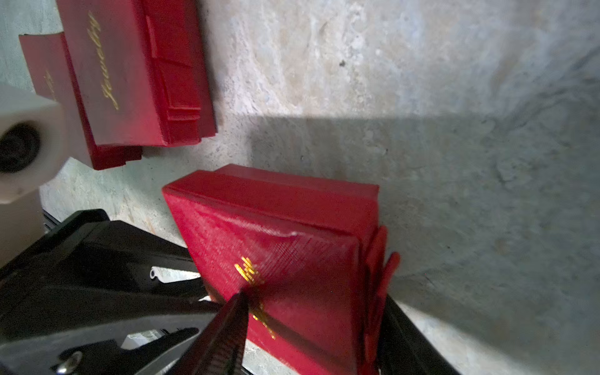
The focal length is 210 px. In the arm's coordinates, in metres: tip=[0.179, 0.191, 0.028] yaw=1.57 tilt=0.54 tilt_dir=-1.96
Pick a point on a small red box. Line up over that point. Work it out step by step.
Small red box: at (134, 42)
Where the gripper would land: (306, 305)
Gap right in the picture ≈ -0.088 m
Gap up in the picture ≈ 0.108 m
Picture right, in the arm's axes = (cos(yaw), sin(yaw)) = (cos(1.57), sin(1.57)) = (0.001, 1.000)
Picture up, in the arm's axes = (-sin(yaw), cos(yaw)) = (-1.000, 0.001)
Move = gap right × picture right + gap up × picture up = -0.088 × (0.001, 1.000) + 0.108 × (-1.000, 0.001) = (-0.108, -0.088) m
New position = tip + move = (0.179, 0.191) + (-0.108, -0.088) = (0.071, 0.103) m
Distance to move = √((-0.108)² + (-0.088)²) = 0.139 m
Already lined up (within 0.02 m)? 0.139 ≥ 0.02, so no
